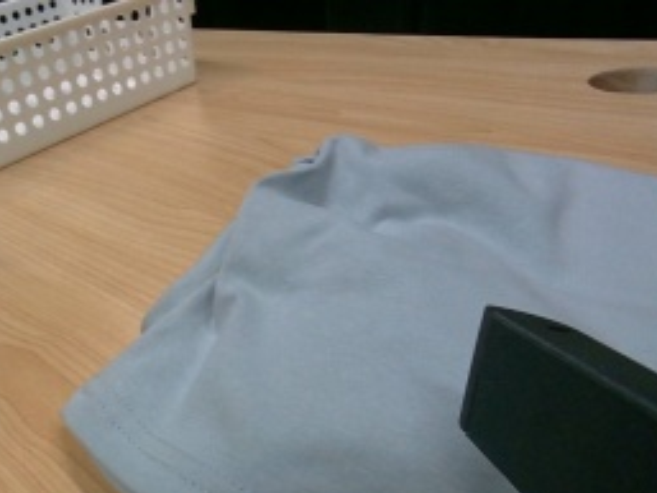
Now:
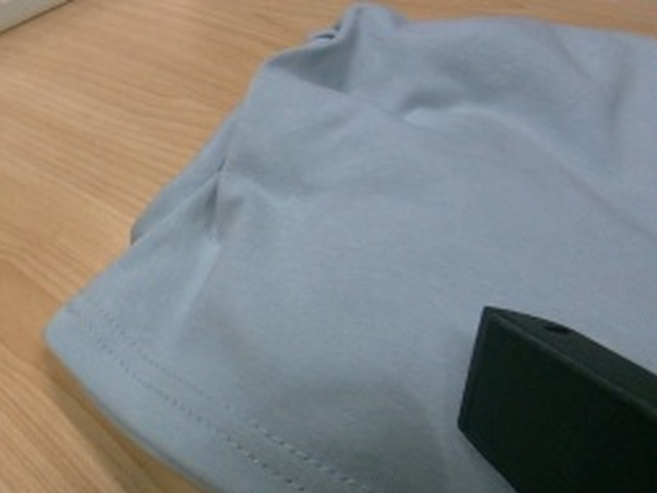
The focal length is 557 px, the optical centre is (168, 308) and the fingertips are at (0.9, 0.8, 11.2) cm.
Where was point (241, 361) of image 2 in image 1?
[230, 433]
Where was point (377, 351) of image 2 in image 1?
[343, 420]
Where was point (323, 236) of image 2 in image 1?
[302, 326]
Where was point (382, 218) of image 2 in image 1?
[351, 309]
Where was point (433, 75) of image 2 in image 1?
[398, 192]
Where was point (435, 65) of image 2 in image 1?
[400, 184]
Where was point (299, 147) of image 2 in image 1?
[283, 253]
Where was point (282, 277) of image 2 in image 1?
[267, 361]
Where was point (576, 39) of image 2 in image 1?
[521, 163]
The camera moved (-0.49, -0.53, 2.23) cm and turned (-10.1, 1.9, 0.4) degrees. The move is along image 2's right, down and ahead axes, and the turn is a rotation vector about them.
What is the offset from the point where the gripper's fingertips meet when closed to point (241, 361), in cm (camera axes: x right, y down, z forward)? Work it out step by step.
Same point in image 1: (230, 433)
Lens distortion: small
With the camera's turn undone = (230, 433) rotated by (10.1, -1.9, -0.4) degrees = (211, 332)
Parallax in x = 211 - 241 = -30 px
Pixels from centre = 211 - 168 = 43 px
Depth = (focal length * move right - pixels from centre * move ahead) / parallax = (557 * (-0.49) - 43 * 2.23) / (-30) = (-272.93 - 95.89) / (-30) = -368.82 / (-30) = 12.3 cm
Right of the camera = (x - centre x) * depth / focal length = (241 - 168) * 12.3 / 557 = 1.6 cm
Down from the camera = (y - centre y) * depth / focal length = (361 - 308) * 12.3 / 557 = 1.2 cm
From the fingertips = (right, down, depth) - fingertips = (1.6, 1.2, 12.3) - (0.9, 0.8, 11.2) = (0.7, 0.4, 1.1) cm
Between the fingers? maybe
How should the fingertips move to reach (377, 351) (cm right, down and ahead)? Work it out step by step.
Same point in image 1: (343, 420)
Lens distortion: small
With the camera's turn undone = (343, 420) rotated by (10.1, -1.9, -0.4) degrees = (320, 319)
Parallax in x = 320 - 377 = -57 px
Pixels from centre = 320 - 168 = 152 px
Depth = (focal length * move right - pixels from centre * move ahead) / parallax = (557 * (-0.49) - 152 * 2.23) / (-57) = (-272.93 - 338.96) / (-57) = -611.89 / (-57) = 10.7 cm
Right of the camera = (x - centre x) * depth / focal length = (377 - 168) * 10.7 / 557 = 4.0 cm
Down from the camera = (y - centre y) * depth / focal length = (351 - 308) * 10.7 / 557 = 0.8 cm
From the fingertips = (right, down, depth) - fingertips = (4.0, 0.8, 10.7) - (0.9, 0.8, 11.2) = (3.1, 0.0, -0.5) cm
Between the fingers? maybe
